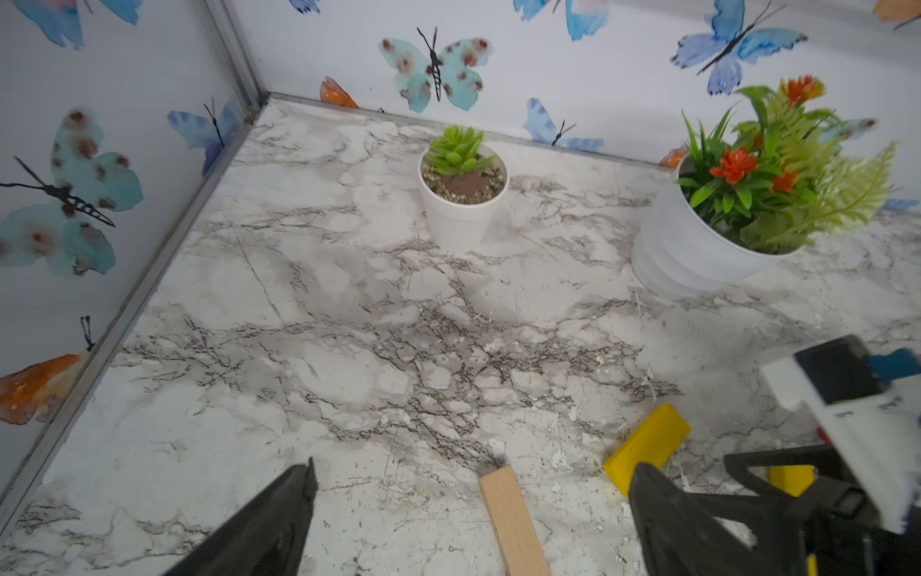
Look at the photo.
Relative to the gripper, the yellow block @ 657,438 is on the right.
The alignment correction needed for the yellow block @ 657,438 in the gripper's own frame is 18.0 cm to the right and 16.1 cm down.
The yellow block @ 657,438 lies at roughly 30.1 cm from the camera.
